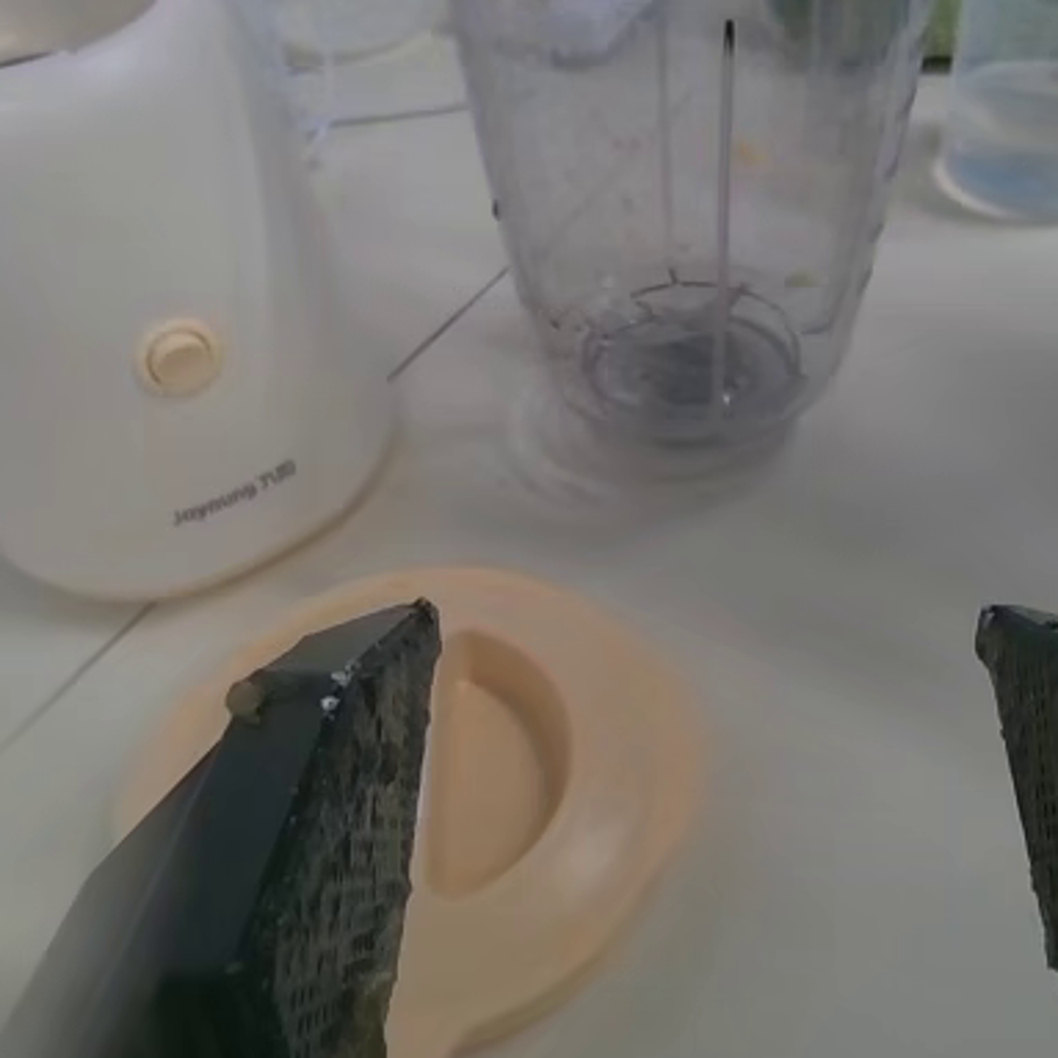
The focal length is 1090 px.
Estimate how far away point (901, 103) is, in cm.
28.1
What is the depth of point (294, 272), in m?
0.307
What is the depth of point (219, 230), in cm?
28.0
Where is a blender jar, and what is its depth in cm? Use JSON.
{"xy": [697, 62], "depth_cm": 23.7}
